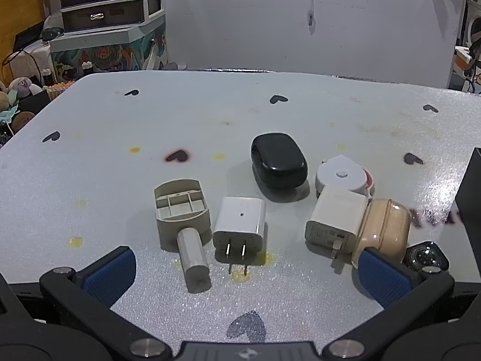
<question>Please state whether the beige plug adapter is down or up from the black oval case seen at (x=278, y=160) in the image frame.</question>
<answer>Down.</answer>
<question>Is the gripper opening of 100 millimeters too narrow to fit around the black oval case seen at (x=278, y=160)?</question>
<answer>No.</answer>
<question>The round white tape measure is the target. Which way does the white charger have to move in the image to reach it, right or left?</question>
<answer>Right.</answer>
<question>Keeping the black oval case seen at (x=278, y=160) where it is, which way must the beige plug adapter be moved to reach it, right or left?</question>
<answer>Right.</answer>
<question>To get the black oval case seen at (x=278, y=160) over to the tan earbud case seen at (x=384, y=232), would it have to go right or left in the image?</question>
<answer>Right.</answer>
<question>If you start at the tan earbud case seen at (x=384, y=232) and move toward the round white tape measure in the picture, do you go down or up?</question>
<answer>Up.</answer>
